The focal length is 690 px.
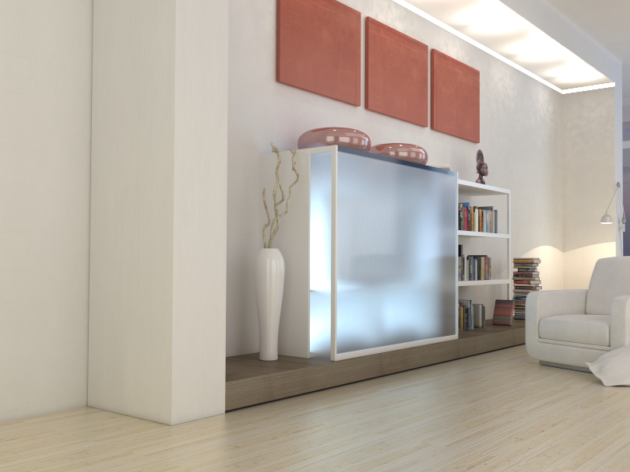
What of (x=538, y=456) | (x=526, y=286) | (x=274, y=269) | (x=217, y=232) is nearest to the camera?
(x=538, y=456)

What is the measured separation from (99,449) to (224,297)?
40.0 inches

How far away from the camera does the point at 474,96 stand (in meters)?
7.43

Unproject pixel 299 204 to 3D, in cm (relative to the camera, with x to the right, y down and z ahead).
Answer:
(-10, -21, 465)

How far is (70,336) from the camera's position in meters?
3.77

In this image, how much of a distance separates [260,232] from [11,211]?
1.77 m

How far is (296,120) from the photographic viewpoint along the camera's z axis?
17.1ft

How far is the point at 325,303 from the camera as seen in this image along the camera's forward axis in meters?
4.49

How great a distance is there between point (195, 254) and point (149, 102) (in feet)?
2.68

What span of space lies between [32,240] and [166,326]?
0.86m

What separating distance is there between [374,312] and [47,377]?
213 centimetres

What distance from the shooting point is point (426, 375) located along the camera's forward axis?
4.83m

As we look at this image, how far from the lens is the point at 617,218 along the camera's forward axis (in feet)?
30.2

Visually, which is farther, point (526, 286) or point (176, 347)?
point (526, 286)

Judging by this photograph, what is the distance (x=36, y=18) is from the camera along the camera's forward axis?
366 centimetres

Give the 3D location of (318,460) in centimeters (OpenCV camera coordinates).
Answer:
(1, 91, 277)

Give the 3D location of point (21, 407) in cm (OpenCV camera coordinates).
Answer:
(-149, 87, 355)

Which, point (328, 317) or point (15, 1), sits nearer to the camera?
point (15, 1)

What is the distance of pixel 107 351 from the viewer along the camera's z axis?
372cm

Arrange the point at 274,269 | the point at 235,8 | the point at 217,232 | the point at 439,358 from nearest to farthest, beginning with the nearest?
the point at 217,232, the point at 274,269, the point at 235,8, the point at 439,358

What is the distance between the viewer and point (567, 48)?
7.77 m

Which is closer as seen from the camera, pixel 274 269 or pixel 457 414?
pixel 457 414

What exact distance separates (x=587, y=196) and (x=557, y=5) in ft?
9.74
